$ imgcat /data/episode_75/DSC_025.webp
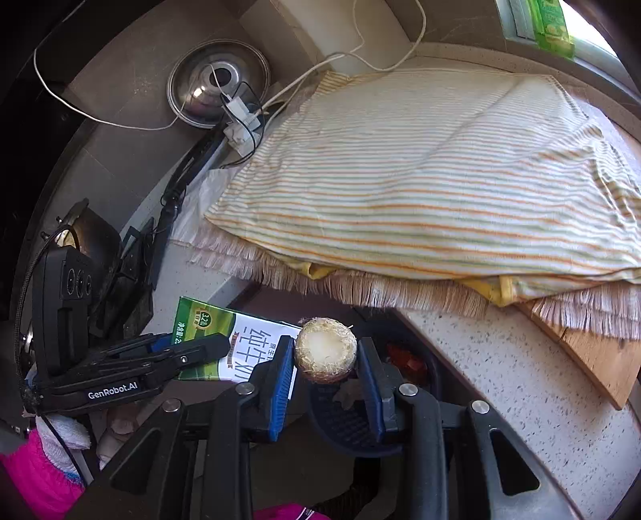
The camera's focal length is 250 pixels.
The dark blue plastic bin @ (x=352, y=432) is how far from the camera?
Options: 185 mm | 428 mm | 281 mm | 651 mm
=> 428 mm
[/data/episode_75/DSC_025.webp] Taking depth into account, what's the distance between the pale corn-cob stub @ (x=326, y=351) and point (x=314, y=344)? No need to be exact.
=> 6 mm.
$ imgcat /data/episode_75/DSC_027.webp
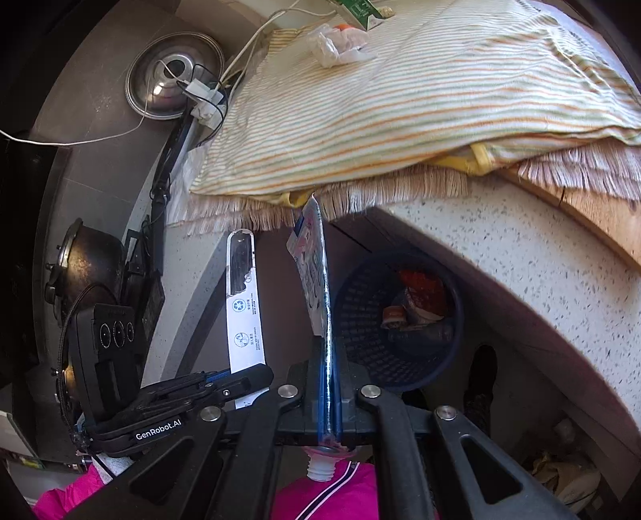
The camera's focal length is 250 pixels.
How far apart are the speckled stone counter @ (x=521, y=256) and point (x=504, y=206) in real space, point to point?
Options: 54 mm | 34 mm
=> 34 mm
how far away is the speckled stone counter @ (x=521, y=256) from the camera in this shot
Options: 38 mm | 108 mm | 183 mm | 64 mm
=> 108 mm
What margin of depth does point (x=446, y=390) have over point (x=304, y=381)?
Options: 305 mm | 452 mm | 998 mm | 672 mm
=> 672 mm
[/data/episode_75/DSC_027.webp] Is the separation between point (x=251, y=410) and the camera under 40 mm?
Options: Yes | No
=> No
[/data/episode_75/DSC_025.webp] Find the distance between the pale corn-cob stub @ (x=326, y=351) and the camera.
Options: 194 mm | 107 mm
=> 107 mm
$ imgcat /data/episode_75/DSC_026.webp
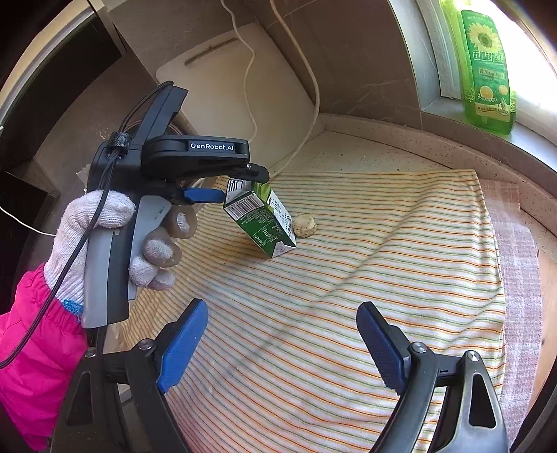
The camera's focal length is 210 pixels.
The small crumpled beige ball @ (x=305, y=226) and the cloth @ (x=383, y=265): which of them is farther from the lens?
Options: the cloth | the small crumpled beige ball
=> the small crumpled beige ball
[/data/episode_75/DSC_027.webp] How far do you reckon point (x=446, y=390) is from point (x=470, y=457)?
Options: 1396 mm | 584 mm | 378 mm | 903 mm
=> 903 mm
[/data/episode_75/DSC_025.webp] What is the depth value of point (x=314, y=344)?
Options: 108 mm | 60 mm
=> 108 mm
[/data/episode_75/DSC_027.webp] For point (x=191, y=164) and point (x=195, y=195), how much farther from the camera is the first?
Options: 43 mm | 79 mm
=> 79 mm
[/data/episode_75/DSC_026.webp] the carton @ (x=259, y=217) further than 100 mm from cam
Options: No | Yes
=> Yes
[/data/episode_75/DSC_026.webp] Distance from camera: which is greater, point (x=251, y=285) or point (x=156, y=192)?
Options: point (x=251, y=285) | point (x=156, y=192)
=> point (x=251, y=285)
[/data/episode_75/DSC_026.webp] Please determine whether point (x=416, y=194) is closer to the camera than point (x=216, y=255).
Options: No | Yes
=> Yes
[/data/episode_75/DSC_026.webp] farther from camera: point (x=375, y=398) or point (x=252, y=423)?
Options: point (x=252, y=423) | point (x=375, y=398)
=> point (x=252, y=423)
